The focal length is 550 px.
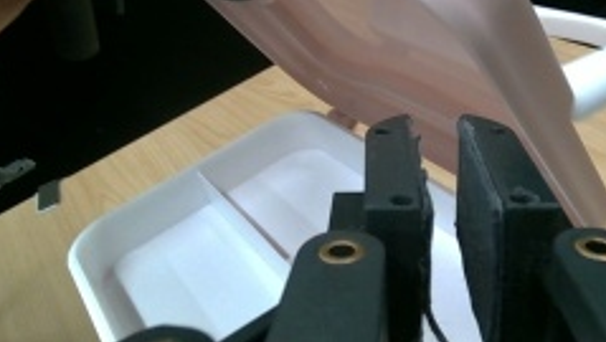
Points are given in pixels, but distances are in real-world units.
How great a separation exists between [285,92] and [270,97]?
0.061ft

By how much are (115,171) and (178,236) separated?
1.035ft

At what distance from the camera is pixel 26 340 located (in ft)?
1.522

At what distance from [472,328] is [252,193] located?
0.522 feet

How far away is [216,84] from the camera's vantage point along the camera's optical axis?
1.246m

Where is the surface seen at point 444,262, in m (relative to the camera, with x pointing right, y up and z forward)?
(0.068, -0.044, 0.261)

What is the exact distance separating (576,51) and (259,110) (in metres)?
0.351

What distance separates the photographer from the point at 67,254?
532 mm

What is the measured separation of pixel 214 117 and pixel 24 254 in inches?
8.78

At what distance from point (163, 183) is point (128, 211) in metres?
0.023

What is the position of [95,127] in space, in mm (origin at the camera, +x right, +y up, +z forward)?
(-397, 87, 1143)

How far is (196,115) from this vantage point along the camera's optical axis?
664mm

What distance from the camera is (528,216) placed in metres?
0.071

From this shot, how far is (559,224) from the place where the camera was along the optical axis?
7.1 centimetres

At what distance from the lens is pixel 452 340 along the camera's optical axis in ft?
0.735

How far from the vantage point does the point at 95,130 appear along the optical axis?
1.144m

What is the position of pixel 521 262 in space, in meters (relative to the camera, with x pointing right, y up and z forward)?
(0.030, -0.013, 0.074)

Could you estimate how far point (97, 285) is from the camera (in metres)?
0.292
